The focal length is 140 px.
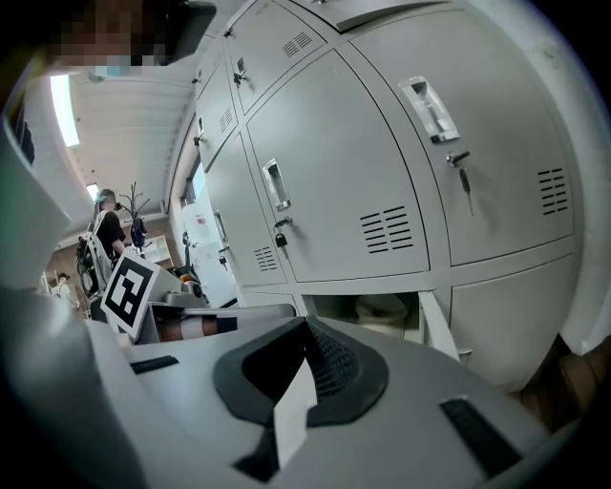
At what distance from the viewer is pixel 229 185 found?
36.8 cm

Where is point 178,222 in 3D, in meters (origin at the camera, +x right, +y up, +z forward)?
(-2.889, 0.484, 2.589)

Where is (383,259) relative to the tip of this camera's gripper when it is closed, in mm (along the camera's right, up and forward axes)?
(122, 29, 95)

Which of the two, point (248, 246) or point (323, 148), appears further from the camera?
point (248, 246)

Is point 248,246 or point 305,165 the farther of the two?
point 248,246

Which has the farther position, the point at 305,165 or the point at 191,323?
the point at 305,165

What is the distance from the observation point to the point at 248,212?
1.138 feet

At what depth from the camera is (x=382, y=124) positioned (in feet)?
0.491

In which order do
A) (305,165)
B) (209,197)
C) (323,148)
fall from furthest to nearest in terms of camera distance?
(209,197) > (305,165) > (323,148)

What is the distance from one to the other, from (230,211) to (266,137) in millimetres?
234

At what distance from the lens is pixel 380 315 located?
36.3 centimetres

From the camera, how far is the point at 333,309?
17.93 inches

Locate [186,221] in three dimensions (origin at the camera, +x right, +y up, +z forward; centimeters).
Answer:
(-121.0, 22.7, 119.9)

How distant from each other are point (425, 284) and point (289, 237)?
0.824ft

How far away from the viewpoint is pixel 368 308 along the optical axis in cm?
40.3

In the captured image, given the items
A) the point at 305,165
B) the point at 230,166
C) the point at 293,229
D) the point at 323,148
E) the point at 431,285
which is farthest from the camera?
the point at 230,166

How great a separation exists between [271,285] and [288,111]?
1.314ft

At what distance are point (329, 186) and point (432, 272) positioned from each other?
20.1cm

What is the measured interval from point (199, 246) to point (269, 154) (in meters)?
1.343

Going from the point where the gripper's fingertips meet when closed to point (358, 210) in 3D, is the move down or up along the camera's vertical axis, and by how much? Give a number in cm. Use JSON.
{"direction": "up", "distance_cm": 10.2}

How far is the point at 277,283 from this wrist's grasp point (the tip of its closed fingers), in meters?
0.264

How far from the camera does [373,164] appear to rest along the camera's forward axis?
0.174m

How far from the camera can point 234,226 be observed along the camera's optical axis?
39.8 centimetres

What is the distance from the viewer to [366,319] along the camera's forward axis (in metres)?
0.368

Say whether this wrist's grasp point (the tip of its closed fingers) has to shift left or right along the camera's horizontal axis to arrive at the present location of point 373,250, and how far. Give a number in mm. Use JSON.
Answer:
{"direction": "right", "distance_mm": 108}

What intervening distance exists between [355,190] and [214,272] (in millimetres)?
1460

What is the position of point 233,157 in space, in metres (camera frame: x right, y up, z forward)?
(-0.199, 0.235, 0.333)
